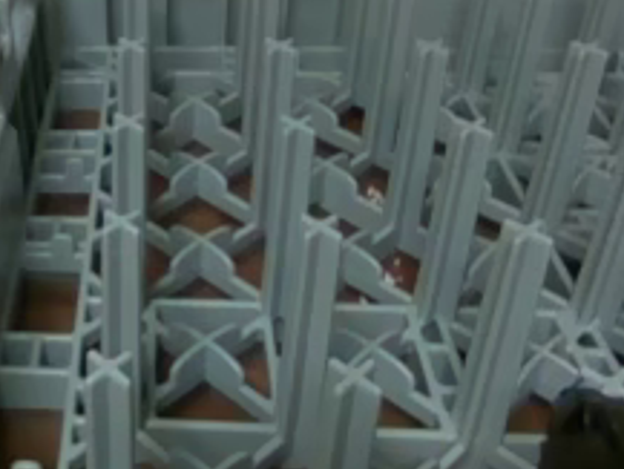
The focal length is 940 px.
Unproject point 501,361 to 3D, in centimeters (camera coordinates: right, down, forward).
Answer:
(4.9, 3.4, 28.3)

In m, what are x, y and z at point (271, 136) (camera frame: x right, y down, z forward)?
(-0.016, -0.037, 0.361)

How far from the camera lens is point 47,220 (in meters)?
0.37

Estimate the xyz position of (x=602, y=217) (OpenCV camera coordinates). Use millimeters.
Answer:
(93, -7, 347)

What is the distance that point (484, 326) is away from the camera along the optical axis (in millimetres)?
283

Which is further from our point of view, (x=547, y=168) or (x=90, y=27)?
(x=90, y=27)

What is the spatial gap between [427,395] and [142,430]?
91 mm

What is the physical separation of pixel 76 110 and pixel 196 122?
5.9 centimetres

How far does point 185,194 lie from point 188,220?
1.2 centimetres

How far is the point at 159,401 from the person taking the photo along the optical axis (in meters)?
0.30

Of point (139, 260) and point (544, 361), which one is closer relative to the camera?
point (139, 260)

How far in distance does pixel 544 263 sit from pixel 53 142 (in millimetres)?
229

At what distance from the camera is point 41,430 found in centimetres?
29.6

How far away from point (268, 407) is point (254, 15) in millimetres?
205

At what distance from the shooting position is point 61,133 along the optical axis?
0.41 metres

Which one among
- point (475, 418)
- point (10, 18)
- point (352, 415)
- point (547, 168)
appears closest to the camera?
point (352, 415)

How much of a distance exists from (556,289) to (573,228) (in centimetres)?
3.5

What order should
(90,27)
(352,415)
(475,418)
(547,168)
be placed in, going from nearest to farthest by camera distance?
1. (352,415)
2. (475,418)
3. (547,168)
4. (90,27)

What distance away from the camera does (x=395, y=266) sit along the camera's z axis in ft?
1.27

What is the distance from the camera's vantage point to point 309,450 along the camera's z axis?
0.951 feet

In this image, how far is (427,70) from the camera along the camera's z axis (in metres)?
0.36

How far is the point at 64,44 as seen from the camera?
17.43 inches

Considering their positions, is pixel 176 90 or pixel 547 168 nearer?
pixel 547 168
